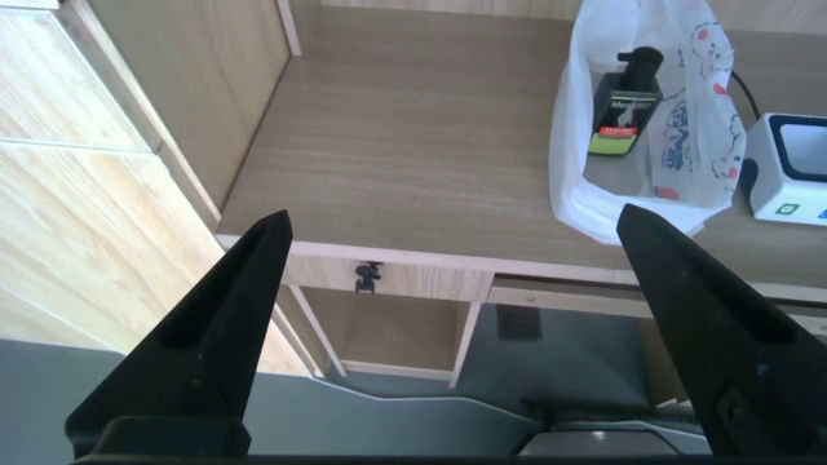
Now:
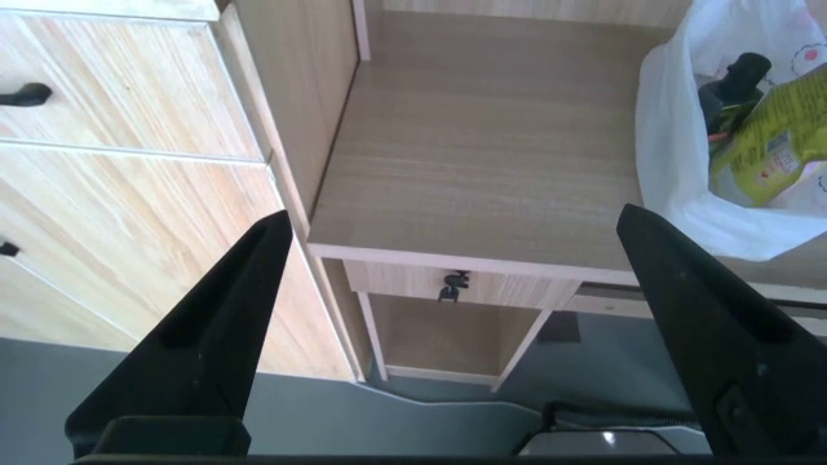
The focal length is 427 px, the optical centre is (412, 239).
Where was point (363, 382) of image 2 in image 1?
[322, 378]
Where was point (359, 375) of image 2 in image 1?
[316, 370]
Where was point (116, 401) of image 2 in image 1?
on the gripper
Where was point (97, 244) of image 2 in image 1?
[20, 237]
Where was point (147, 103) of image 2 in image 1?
[21, 93]
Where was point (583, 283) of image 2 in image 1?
[496, 274]
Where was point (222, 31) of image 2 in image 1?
[74, 20]
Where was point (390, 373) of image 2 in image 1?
[348, 369]
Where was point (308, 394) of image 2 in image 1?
[266, 390]
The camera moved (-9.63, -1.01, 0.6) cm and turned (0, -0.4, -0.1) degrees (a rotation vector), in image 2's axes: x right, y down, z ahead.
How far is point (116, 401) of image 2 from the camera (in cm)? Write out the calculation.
In image 1: it moves with the camera, so can't triangulate
Depth ≈ 7.1 cm
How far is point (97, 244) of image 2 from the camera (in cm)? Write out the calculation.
In image 1: (20, 237)
Lens distortion: small
Corrected for the turn = (20, 237) rotated by (0, 0.4, 0.1) degrees = (25, 236)
Shift in x = 25 − 97 = -72 px
Pixels from centre = 25 − 412 = -387 px
Depth = (focal length × move right − pixels from centre × move ahead) / shift = (427 × (-9.63) − (-387) × 0.6) / (-72) = (-4112.01 − (-232.2)) / (-72) = -3879.81 / (-72) = 53.9 cm
